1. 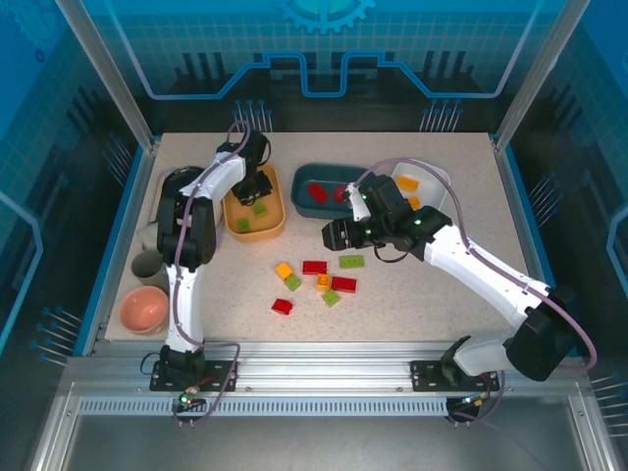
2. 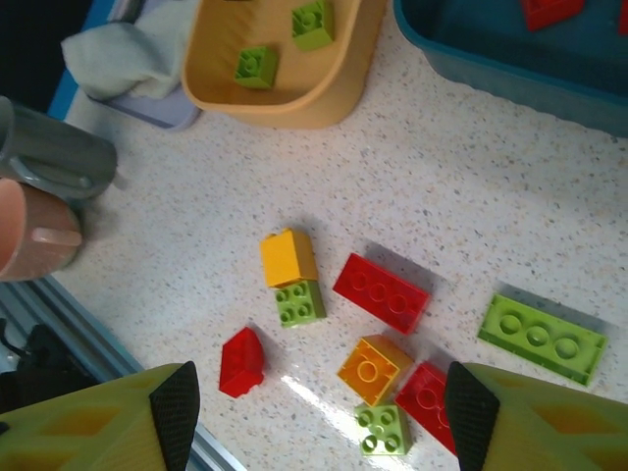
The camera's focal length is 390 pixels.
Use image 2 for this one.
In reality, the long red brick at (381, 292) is 3.1 centimeters wide.
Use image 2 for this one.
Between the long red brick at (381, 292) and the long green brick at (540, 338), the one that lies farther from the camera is the long red brick.
